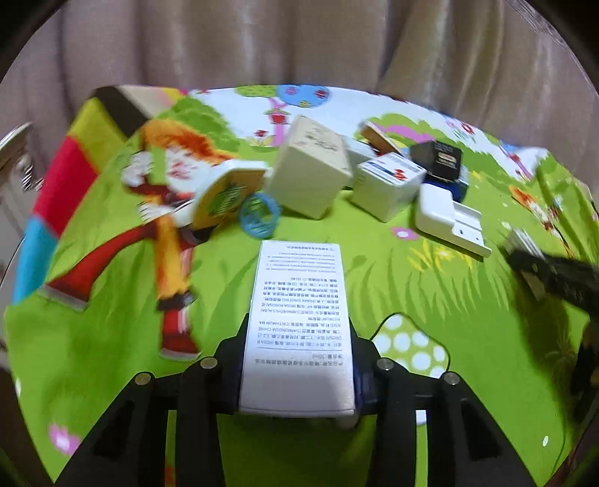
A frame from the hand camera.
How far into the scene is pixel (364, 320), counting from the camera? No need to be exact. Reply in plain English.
Pixel (364, 320) is at a depth of 5 inches.
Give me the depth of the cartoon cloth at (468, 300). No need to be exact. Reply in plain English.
The cartoon cloth at (468, 300) lies at roughly 5 inches from the camera.
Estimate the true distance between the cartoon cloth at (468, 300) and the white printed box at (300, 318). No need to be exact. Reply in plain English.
The real-world distance between the cartoon cloth at (468, 300) and the white printed box at (300, 318) is approximately 5 inches.
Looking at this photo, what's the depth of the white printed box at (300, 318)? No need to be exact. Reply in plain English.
In camera coordinates, the white printed box at (300, 318) has a depth of 4 inches.
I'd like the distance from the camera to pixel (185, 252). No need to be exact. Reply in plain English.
Pixel (185, 252) has a depth from the camera of 6 inches.
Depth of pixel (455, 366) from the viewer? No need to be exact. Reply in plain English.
Judging by eye, pixel (455, 366) is 4 inches from the camera.
